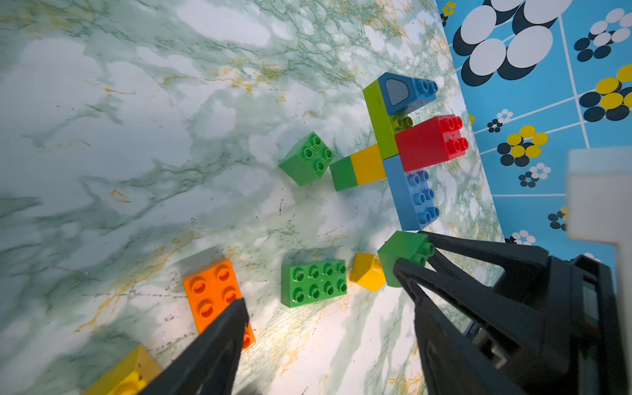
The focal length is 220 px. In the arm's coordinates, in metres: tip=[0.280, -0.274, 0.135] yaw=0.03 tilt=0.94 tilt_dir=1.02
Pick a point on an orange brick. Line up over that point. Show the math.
Orange brick: at (212, 290)
Where the gripper would land: (240, 282)
Offset right in the image ≈ -0.025 m
Offset up in the image ≈ -0.002 m
Image right, in the arm's axes = (cos(yaw), sin(yaw)) = (cos(0.03), sin(0.03)) = (1.000, 0.030)
Image up, in the arm's axes = (-sin(yaw), cos(yaw)) = (-0.030, 1.000)
Move = offset right * image right + offset up * image up = -0.025 * (1.000, 0.030) + (-0.002) * (-0.030, 1.000) = (-0.025, -0.003) m
Goal = tip + move = (0.280, -0.274) + (-0.025, -0.003) = (0.255, -0.277) m
Distance to move = sqrt((-0.025)^2 + (-0.003)^2) = 0.025 m
Already lined up (within 0.02 m)? 0.025 >= 0.02, so no
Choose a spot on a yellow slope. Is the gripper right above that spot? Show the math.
Yellow slope: at (367, 272)
Where the gripper would land: (240, 282)
Offset right in the image ≈ 0.125 m
Offset up in the image ≈ 0.003 m
Image right, in the arm's axes = (cos(yaw), sin(yaw)) = (cos(0.03), sin(0.03)) = (1.000, 0.030)
Image up, in the arm's axes = (-sin(yaw), cos(yaw)) = (-0.030, 1.000)
Move = offset right * image right + offset up * image up = 0.125 * (1.000, 0.030) + 0.003 * (-0.030, 1.000) = (0.125, 0.007) m
Goal = tip + move = (0.280, -0.274) + (0.125, 0.007) = (0.405, -0.267) m
Distance to move = sqrt(0.125^2 + 0.007^2) = 0.125 m
Lined up (within 0.02 m)? 0.125 >= 0.02, so no
